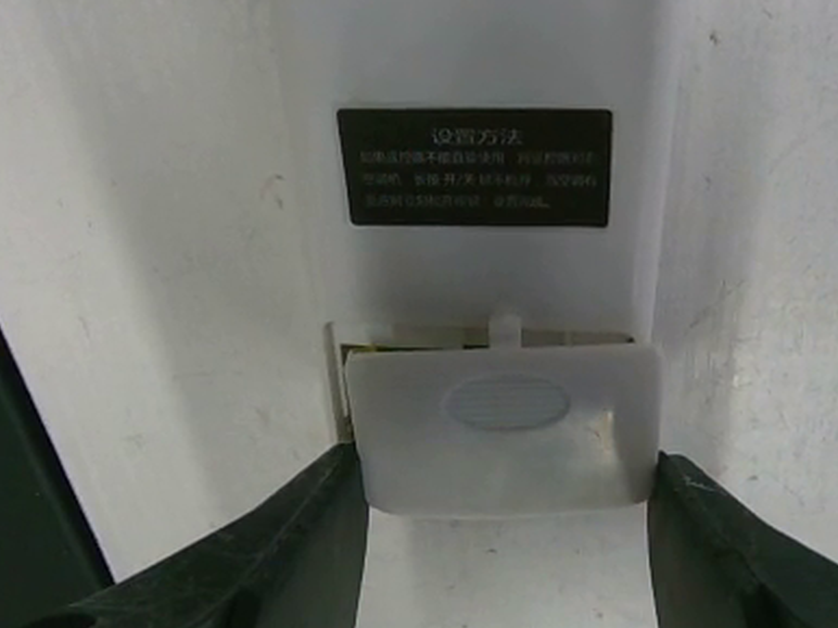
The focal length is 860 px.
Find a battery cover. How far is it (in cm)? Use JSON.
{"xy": [509, 429], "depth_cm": 13.3}
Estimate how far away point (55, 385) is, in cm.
16.5
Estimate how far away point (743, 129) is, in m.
0.130
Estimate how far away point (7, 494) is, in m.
0.182
